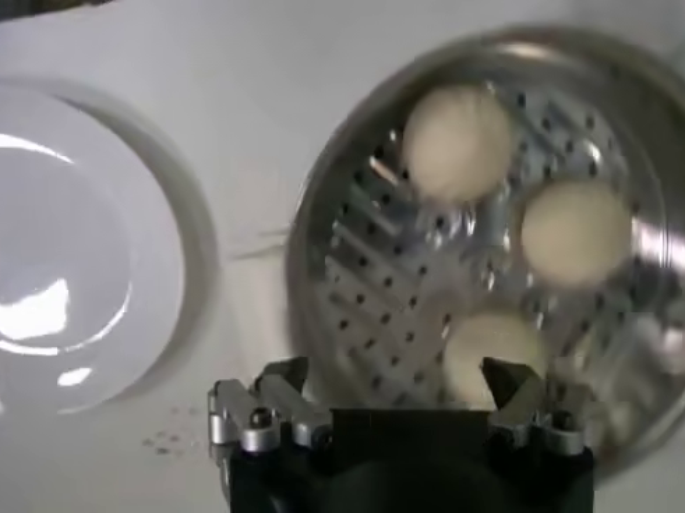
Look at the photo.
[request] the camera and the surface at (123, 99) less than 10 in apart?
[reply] nope
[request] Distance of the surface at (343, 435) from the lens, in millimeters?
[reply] About 159 mm.
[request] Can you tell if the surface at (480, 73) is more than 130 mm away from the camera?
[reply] yep
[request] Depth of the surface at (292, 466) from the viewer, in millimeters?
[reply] I'd say 141 mm.
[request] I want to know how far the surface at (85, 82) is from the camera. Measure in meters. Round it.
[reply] 0.45 m or so.
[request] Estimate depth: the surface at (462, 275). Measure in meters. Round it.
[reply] Around 0.34 m.
